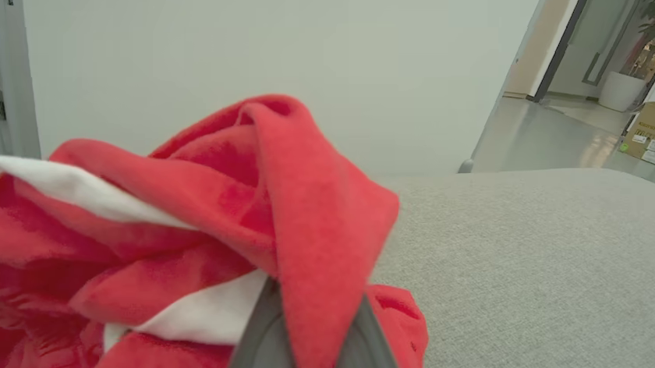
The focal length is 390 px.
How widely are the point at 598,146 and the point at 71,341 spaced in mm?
3403

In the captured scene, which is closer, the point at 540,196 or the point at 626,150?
the point at 540,196

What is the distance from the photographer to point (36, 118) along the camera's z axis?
0.475m

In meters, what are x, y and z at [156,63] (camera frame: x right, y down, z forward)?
(-0.241, -0.169, 0.528)

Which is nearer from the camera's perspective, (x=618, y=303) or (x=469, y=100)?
(x=618, y=303)

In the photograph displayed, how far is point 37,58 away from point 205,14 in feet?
0.727

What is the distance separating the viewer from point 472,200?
468mm

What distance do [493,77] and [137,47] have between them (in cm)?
79.2

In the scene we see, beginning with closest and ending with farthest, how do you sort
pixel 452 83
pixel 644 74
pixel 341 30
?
pixel 341 30 < pixel 452 83 < pixel 644 74

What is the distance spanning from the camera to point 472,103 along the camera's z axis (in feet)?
3.136

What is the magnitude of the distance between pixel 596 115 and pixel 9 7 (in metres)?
4.627

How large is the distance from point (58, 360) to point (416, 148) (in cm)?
86.5

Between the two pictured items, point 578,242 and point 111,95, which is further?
point 111,95

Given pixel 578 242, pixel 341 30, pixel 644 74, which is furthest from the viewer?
pixel 644 74

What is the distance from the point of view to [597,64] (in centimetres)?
420.3

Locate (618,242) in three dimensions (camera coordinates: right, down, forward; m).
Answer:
(0.329, 0.067, 0.448)

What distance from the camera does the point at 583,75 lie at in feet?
13.631

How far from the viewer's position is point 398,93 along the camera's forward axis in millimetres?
807

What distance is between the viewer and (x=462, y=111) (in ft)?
3.119

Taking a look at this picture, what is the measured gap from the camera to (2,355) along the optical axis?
5.93 inches

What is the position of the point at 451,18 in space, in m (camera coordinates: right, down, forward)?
(0.242, -0.326, 0.790)

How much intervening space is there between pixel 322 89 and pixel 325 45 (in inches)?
2.94

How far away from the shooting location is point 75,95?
489 mm
